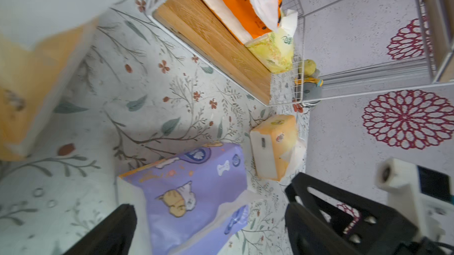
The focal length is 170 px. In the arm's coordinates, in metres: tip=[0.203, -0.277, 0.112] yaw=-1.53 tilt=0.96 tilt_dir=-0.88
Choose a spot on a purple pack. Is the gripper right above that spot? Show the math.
Purple pack: pixel (194, 189)
Spot straight below the gripper: (163, 189)
Gap right in the image ≈ 0.031 m
Gap up in the image ≈ -0.008 m
Image right, in the arm's axes = (cos(yaw), sin(yaw)) = (cos(-1.53), sin(-1.53)) = (0.041, -0.999)
Image up, in the arm's axes = (-sin(yaw), cos(yaw)) = (0.999, 0.041)
Move = gap right · image right + gap up · image up = 0.031 · (0.041, -0.999) + (-0.008) · (0.999, 0.041) = (-0.007, -0.031) m
Goal = tip + move = (0.203, -0.277) + (-0.007, -0.031) = (0.196, -0.308) m
Distance to move = √((-0.007)² + (-0.031)²) = 0.032 m
Lined up (within 0.02 m)? 0.032 ≥ 0.02, so no
